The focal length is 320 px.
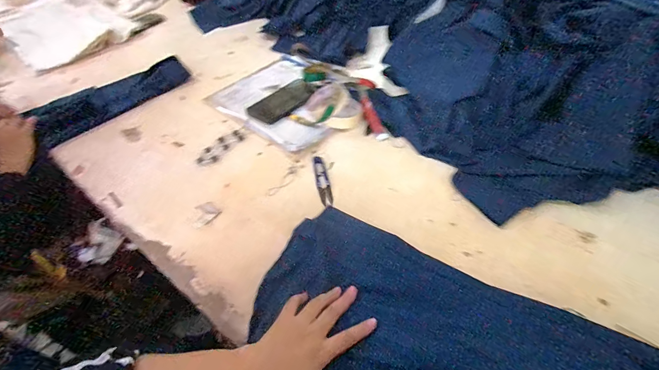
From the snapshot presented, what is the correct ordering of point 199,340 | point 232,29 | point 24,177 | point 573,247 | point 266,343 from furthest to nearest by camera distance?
point 232,29 > point 24,177 > point 573,247 > point 199,340 > point 266,343

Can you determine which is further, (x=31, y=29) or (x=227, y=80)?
(x=31, y=29)

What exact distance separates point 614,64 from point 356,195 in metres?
0.43

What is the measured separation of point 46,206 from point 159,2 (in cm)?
84.8

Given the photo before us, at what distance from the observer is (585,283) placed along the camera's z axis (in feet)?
1.32

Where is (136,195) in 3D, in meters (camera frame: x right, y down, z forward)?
(-0.339, 0.018, 0.560)

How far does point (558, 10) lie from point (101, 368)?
806 mm

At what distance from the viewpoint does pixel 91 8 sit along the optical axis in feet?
4.03

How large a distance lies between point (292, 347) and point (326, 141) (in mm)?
365

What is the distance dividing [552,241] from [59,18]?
1.56 m

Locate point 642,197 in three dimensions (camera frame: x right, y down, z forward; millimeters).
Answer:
(445, 18, 468)

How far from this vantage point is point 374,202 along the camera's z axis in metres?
0.50

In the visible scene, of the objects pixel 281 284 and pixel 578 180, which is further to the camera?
pixel 578 180

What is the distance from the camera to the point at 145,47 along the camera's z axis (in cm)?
97.8

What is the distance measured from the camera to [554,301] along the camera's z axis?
0.39m

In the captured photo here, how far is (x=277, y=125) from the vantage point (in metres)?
0.64

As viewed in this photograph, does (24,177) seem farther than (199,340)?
Yes

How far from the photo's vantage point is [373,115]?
0.63 meters

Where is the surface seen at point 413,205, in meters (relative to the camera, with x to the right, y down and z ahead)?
(0.128, 0.030, 0.491)

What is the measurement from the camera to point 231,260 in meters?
0.46

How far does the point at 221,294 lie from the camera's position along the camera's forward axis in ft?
1.41

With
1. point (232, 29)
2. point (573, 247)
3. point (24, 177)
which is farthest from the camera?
point (232, 29)

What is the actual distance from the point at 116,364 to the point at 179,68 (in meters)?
0.70
